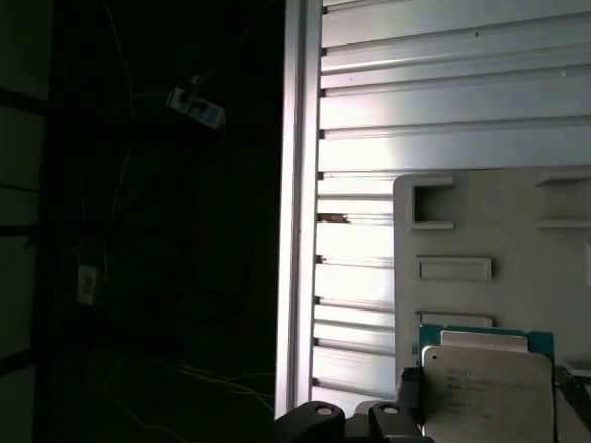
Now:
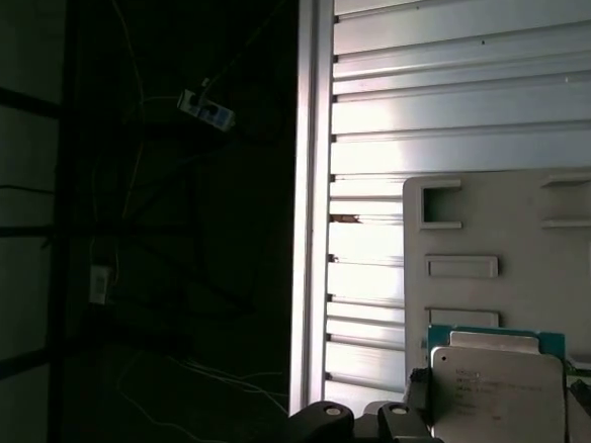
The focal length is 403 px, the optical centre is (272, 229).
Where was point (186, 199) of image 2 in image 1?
[175, 198]
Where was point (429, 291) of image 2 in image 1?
[420, 294]
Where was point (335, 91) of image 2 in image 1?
[323, 85]
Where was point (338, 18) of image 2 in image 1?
[326, 9]
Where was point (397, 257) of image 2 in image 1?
[386, 258]
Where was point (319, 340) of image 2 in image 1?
[306, 344]
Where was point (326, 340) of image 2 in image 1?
[313, 344]
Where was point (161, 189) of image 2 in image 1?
[150, 188]
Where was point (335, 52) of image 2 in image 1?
[323, 44]
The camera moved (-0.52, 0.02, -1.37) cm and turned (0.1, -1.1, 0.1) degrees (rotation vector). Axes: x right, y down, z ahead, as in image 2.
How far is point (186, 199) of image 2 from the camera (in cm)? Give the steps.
Same point in image 1: (175, 198)
Lens distortion: small
Corrected for the turn = (175, 198) rotated by (-0.1, 1.1, -0.1) degrees = (183, 199)
Parallax in x = 183 - 186 = -3 px, too small to triangulate
Depth ≈ 134.5 cm
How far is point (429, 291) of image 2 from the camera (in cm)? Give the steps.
Same point in image 1: (420, 294)
Lens distortion: small
Corrected for the turn = (420, 294) rotated by (-0.1, 1.1, -0.1) degrees = (429, 295)
Parallax in y = 295 - 291 = 4 px, too small to triangulate
Depth ≈ 27.1 cm
